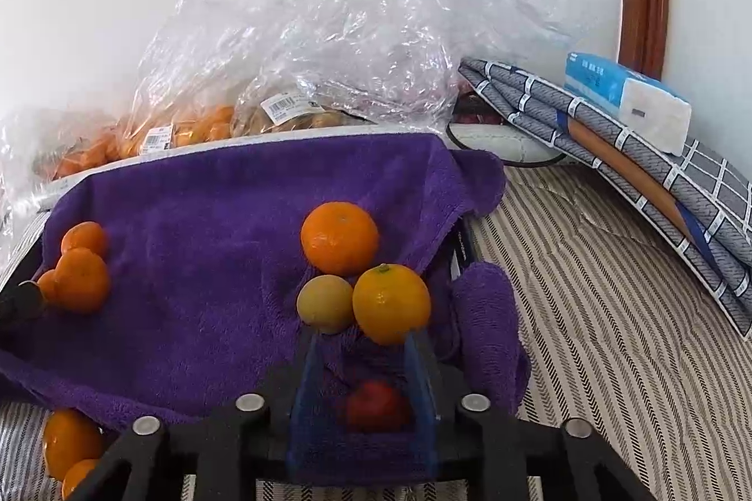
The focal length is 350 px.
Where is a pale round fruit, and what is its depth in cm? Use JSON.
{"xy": [324, 305], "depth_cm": 14.5}
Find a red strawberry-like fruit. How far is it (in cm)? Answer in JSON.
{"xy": [375, 406], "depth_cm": 11.2}
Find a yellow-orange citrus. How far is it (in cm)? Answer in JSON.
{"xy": [391, 302], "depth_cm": 13.1}
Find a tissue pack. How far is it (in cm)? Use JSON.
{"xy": [625, 96], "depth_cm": 20.5}
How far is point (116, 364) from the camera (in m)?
0.146
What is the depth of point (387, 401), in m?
0.113
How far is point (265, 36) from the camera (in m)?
0.311
